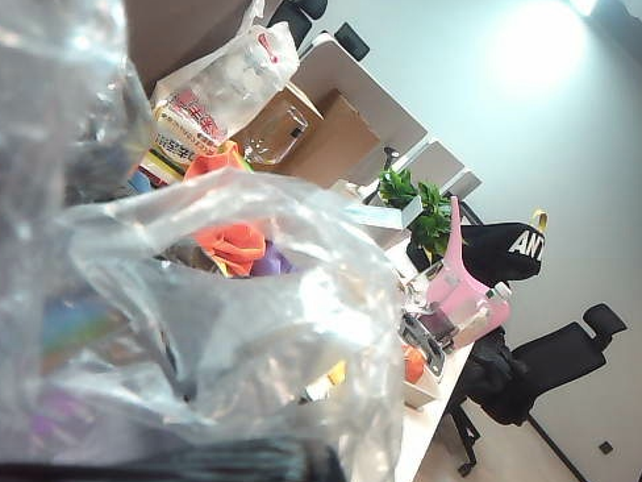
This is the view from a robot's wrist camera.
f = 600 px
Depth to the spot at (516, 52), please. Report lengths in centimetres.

425.9 cm

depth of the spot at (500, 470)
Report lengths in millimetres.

3351 mm

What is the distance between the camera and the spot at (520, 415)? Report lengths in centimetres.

299.0 cm

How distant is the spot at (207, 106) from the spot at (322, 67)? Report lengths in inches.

15.2 in

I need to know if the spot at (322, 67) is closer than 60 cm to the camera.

No

